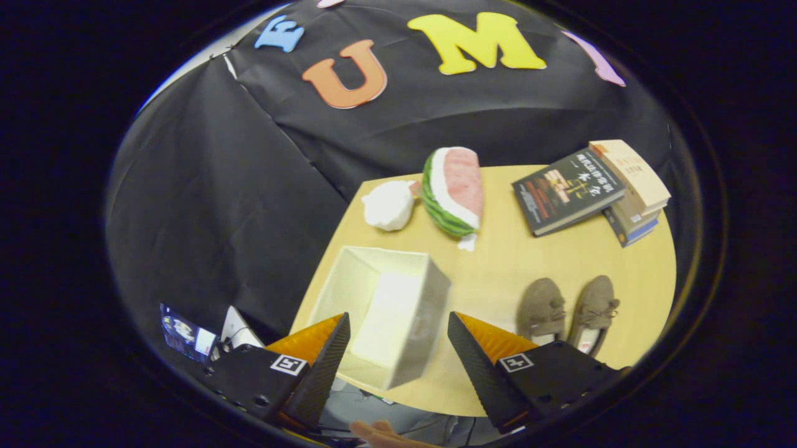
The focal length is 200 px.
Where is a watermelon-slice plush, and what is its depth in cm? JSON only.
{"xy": [452, 193], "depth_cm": 42.6}
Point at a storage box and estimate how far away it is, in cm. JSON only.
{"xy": [386, 285], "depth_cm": 45.6}
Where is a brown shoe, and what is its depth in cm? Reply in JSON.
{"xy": [540, 312], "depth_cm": 24.8}
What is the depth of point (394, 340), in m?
0.357
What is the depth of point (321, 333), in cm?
10.2
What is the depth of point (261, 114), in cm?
61.0
